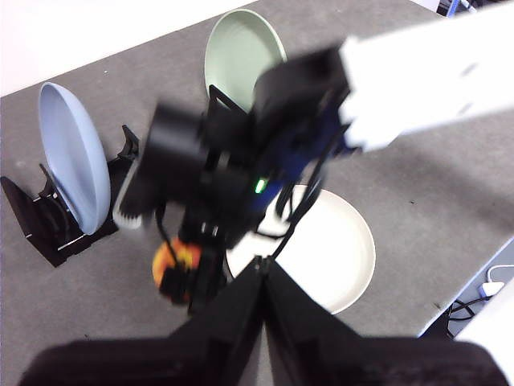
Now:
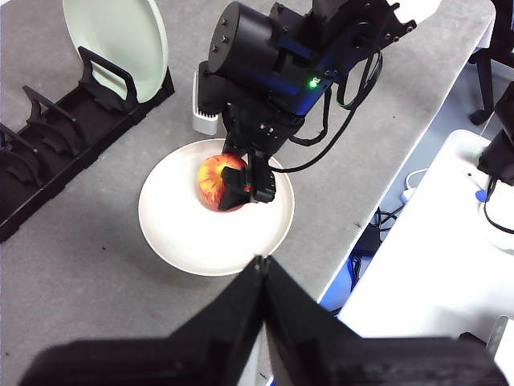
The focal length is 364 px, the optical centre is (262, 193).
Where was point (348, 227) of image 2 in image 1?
[427, 305]
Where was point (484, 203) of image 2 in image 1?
out of view
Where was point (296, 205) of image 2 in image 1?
[375, 268]
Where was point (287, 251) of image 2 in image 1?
[357, 312]
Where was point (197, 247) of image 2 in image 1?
hidden
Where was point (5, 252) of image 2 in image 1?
[107, 245]
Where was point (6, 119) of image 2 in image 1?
[135, 132]
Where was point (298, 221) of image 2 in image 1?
[374, 285]
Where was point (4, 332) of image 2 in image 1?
[88, 315]
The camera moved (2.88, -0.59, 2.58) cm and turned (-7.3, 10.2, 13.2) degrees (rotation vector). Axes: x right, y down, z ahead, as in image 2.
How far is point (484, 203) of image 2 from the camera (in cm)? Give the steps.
Match in image 1: out of view, so can't triangulate
Estimated depth ≈ 50.4 cm
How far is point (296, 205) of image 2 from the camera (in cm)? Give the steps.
Match in image 1: (375, 268)
Lens distortion: small
With the camera's turn undone = (375, 268) rotated by (7.3, -10.2, -13.2) degrees = (314, 200)
Parallax in x = 314 − 296 = 18 px
Pixels from centre = 314 − 262 = 52 px
Depth = (focal length × move right − pixels from centre × move ahead) ÷ parallax = (364 × 2.88 − 52 × 2.58) ÷ 18 = (1048.32 − 134.16) ÷ 18 = 914.16 ÷ 18 = 50.8 cm
